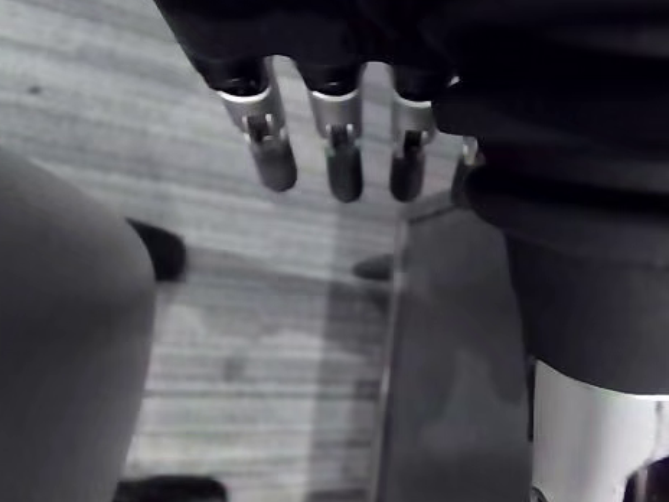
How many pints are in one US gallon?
8 pints

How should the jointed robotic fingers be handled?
Handle them gently and avoid forcing or twisting their joints.

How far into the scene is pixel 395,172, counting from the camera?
~16.6 centimeters.

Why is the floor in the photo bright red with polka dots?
It isn't; the floor is grey with streaky lines.

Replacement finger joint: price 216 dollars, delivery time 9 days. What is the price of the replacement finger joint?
216 dollars

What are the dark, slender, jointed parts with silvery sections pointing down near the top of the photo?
They are the fingers of a robotic hand.

